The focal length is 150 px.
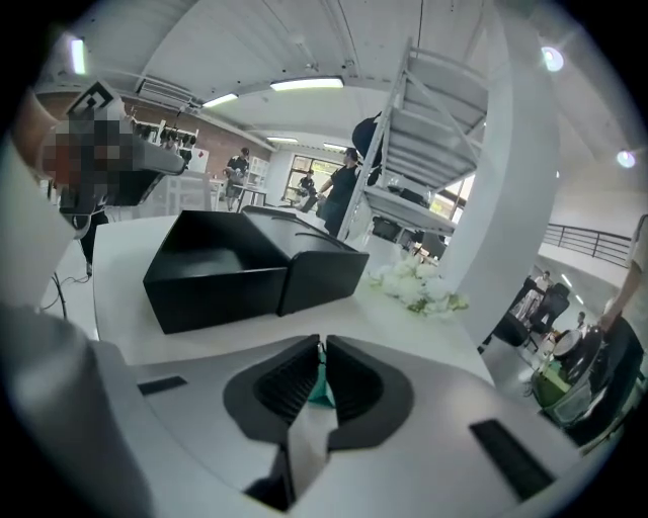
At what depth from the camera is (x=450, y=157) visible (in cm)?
66.8

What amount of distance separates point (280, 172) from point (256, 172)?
87.8 cm

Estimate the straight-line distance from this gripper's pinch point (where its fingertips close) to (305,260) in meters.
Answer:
0.072

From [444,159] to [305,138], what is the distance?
15.388 ft

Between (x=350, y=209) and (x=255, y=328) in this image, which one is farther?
(x=350, y=209)

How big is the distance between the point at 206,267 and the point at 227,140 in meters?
6.106

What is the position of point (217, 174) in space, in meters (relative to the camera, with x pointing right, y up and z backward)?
(-3.510, 2.739, -3.961)

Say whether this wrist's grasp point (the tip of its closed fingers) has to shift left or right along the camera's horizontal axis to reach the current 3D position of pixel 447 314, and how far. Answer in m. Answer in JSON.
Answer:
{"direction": "right", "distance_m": 0.245}

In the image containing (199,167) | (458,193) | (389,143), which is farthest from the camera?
(458,193)

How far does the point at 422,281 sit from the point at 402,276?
0.043 meters

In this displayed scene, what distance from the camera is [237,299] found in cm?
13.1

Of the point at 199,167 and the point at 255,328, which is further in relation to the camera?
the point at 199,167

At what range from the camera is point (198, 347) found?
101 millimetres

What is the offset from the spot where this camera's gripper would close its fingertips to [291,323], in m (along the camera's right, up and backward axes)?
(-0.033, -0.023, -0.061)

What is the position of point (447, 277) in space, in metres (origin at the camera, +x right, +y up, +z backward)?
(0.423, -0.067, -0.444)

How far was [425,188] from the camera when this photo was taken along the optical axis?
2.548 feet

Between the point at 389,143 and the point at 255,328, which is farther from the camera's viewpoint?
the point at 389,143

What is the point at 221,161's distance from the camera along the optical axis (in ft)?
12.791

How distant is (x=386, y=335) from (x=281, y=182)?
222.57 inches

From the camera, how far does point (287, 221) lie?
13.27 inches

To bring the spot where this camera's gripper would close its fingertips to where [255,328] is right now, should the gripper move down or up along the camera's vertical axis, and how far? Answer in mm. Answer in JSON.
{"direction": "down", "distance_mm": 21}

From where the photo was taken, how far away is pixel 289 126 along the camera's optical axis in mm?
3653

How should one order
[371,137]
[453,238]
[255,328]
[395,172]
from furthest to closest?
[395,172], [371,137], [453,238], [255,328]

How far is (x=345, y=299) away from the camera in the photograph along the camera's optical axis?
247 millimetres

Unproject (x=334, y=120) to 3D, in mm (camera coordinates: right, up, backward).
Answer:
(229, 3351, -2944)

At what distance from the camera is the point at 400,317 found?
0.246m

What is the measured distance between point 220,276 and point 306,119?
481.7 centimetres
